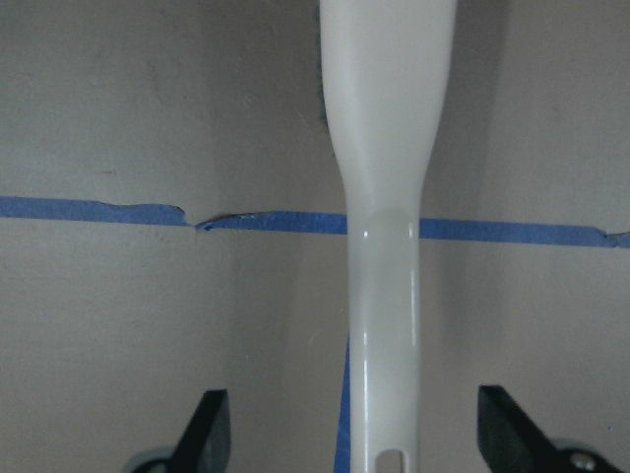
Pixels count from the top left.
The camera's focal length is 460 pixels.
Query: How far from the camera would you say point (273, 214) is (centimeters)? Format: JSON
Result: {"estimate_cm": 20.5}
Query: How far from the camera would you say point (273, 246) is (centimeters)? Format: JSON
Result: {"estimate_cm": 21.2}
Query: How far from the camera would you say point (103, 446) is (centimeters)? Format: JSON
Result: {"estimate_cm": 26.3}
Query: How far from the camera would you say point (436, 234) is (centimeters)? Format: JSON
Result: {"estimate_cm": 20.9}
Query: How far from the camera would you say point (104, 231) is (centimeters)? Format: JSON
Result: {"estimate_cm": 20.9}
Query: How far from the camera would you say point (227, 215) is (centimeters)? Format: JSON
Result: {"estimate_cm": 20.5}
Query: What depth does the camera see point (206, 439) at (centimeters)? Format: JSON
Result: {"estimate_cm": 11.9}
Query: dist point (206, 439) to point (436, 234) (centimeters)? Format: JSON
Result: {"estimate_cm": 13.4}
